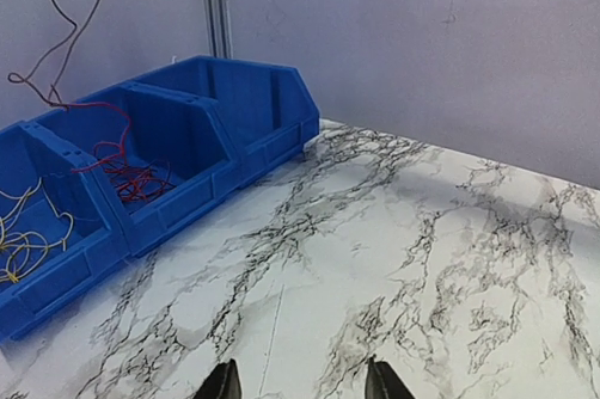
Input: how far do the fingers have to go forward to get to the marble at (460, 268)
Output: about 21.6 centimeters
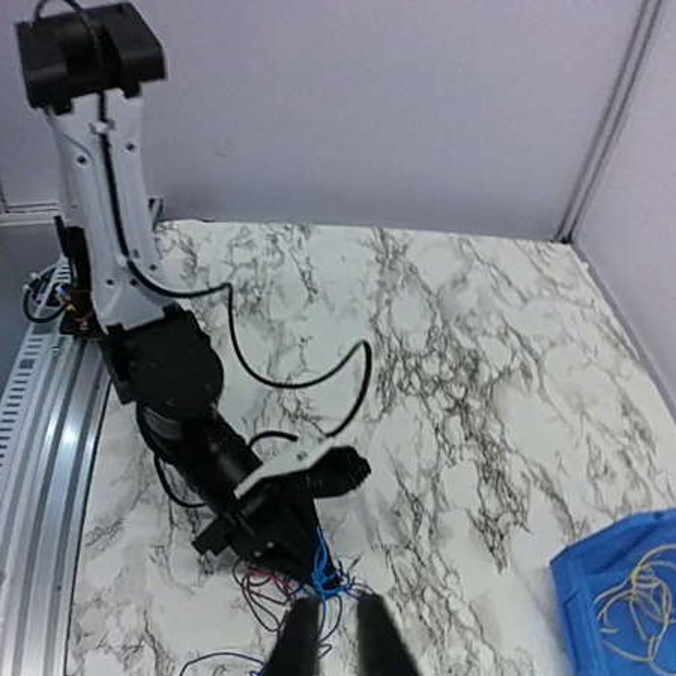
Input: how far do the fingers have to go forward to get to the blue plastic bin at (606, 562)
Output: about 22.3 centimeters
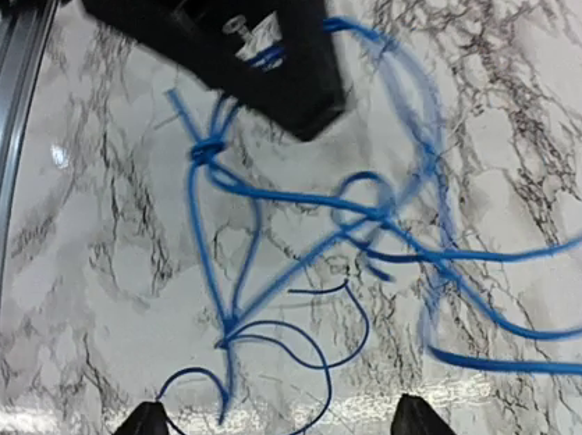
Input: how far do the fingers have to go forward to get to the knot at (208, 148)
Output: about 24.8 centimeters
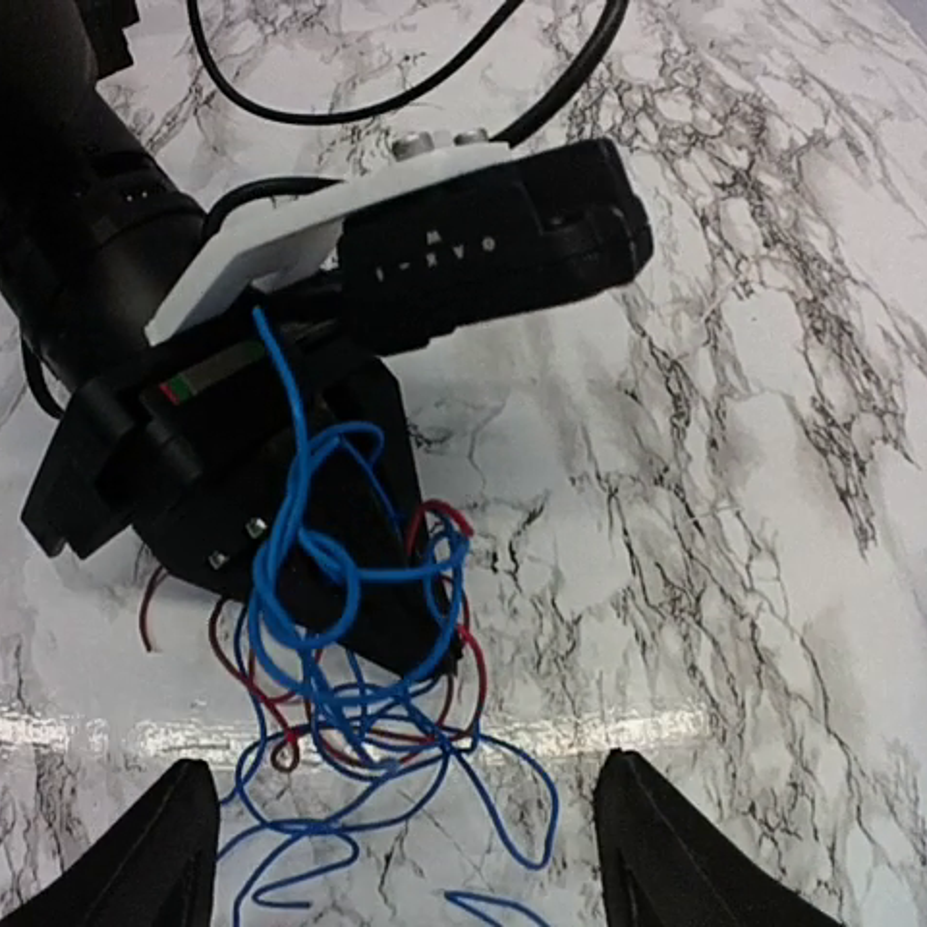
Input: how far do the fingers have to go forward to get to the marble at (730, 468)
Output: about 14.3 centimeters
